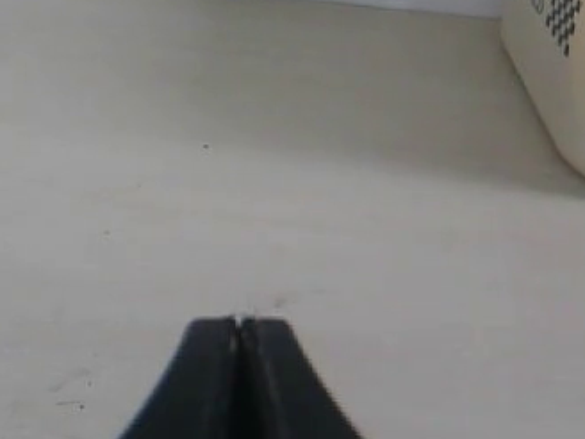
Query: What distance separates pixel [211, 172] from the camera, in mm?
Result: 478mm
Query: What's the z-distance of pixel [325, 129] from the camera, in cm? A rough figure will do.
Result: 53cm
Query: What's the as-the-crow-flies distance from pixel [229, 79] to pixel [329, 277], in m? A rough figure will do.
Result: 0.19m
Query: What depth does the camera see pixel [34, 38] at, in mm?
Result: 579mm
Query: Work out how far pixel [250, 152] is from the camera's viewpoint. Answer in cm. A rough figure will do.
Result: 50cm
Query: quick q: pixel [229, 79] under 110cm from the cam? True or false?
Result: true
